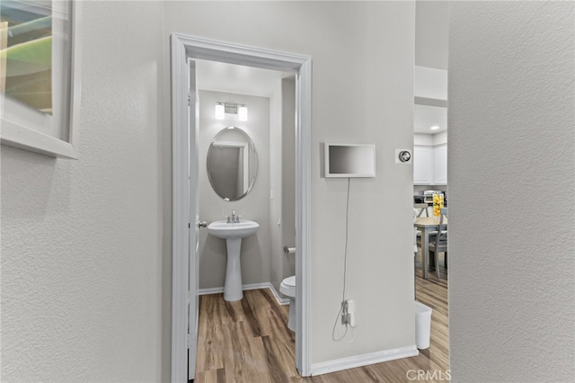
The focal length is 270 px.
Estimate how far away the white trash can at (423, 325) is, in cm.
217.4
